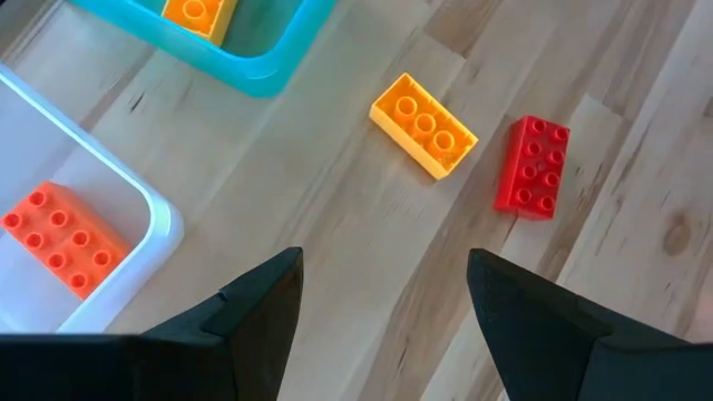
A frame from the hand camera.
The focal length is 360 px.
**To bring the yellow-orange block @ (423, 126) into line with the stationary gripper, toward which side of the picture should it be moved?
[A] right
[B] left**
B

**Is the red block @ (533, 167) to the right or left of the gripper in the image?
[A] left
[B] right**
B

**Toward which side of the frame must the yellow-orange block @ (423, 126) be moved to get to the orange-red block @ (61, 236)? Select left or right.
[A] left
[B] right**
A

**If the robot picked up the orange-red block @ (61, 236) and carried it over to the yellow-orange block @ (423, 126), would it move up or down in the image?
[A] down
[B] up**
B

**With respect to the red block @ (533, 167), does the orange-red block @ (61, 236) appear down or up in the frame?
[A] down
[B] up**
A

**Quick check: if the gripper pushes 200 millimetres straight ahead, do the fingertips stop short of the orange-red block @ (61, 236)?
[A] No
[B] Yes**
A

